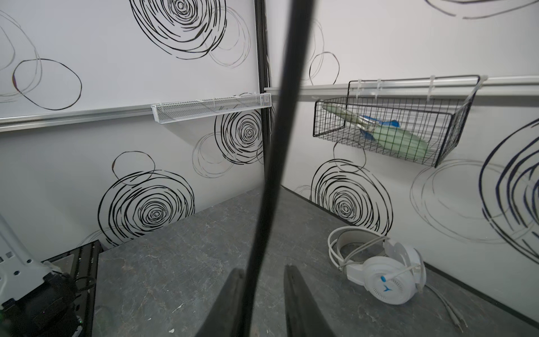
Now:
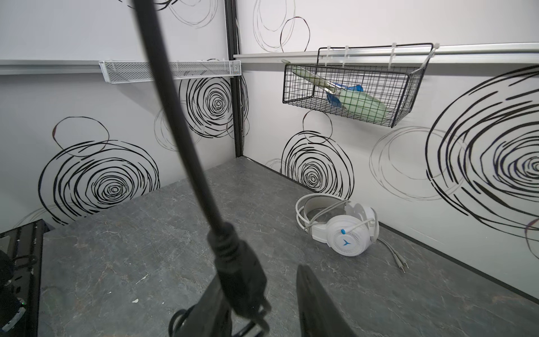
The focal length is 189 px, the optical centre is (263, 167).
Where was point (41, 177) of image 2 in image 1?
[101, 203]
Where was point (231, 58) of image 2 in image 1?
[262, 91]
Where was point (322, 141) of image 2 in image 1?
[355, 171]
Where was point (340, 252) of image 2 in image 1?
[380, 298]
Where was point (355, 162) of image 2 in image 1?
[393, 194]
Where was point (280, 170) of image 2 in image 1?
[309, 197]
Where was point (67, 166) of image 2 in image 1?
[120, 194]
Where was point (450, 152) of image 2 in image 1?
[512, 190]
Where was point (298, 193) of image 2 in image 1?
[330, 224]
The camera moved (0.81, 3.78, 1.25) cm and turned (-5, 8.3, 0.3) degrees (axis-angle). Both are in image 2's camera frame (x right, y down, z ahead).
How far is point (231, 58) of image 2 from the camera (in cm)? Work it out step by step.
Same point in image 1: (262, 91)
Lens distortion: small, but non-square pixels can throw off triangulation
Depth by eye ≈ 81.6 cm
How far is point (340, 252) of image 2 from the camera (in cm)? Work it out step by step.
Same point in image 1: (380, 298)
Lens distortion: small, but non-square pixels can throw off triangulation
Depth by eye ≈ 45.0 cm
